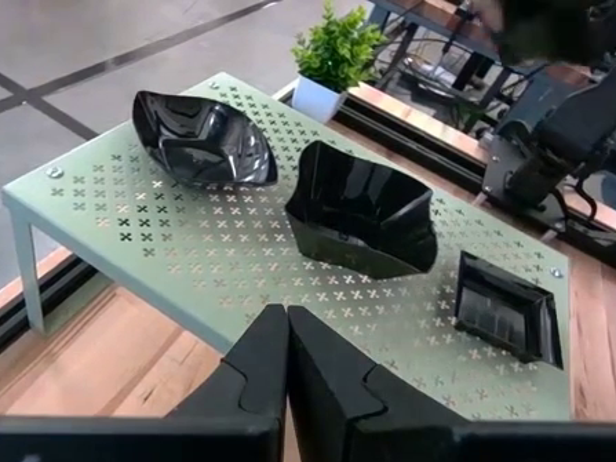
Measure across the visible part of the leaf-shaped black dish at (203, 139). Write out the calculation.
True size ~ 8.3 cm
Edges: (138, 134), (270, 150)
Apparent size = sqrt((270 - 138)**2 + (150 - 134)**2) = 133 px
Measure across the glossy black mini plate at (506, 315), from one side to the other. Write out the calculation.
True size ~ 5.8 cm
Edges: (458, 288), (558, 337)
Apparent size = sqrt((558 - 458)**2 + (337 - 288)**2) = 111 px
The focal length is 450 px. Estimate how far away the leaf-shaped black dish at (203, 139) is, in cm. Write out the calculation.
Depth = focal length * true size / apparent size = 450 * 8.3 / 133 = 28.1 cm
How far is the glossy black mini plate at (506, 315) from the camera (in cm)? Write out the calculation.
Depth = focal length * true size / apparent size = 450 * 5.8 / 111 = 23.5 cm
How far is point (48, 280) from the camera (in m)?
0.369
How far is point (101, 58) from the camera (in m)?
2.384
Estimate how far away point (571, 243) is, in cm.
65.5
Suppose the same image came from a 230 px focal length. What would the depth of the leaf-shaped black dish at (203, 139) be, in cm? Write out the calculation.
Depth = focal length * true size / apparent size = 230 * 8.3 / 133 = 14.4 cm
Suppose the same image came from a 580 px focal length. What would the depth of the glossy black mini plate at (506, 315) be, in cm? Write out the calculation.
Depth = focal length * true size / apparent size = 580 * 5.8 / 111 = 30.3 cm
